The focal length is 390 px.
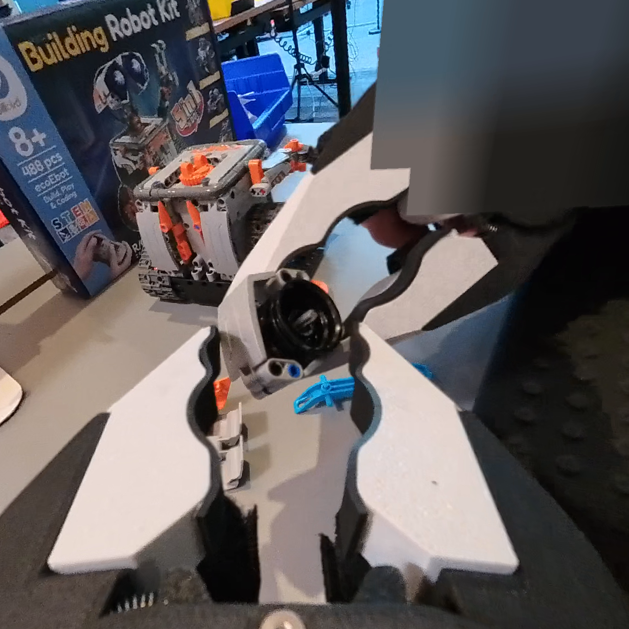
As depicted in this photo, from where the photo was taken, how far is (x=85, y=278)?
0.41 metres

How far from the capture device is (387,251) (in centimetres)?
40.9

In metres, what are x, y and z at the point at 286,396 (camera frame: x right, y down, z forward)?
(-0.022, 0.065, 0.282)

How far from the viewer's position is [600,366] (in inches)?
9.66

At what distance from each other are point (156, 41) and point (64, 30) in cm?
10.6

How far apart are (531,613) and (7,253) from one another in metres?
0.70

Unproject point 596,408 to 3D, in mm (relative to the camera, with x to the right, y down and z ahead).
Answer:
(156, 56, 223)

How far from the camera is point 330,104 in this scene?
3.40m

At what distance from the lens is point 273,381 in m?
0.13

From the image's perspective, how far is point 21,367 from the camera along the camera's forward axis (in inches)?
13.70

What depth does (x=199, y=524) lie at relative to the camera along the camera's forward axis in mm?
63

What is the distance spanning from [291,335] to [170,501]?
7.8 centimetres

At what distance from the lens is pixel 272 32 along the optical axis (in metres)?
2.68

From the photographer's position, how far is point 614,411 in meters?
0.22

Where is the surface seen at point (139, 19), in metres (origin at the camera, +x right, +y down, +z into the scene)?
(-0.179, -0.288, 0.422)
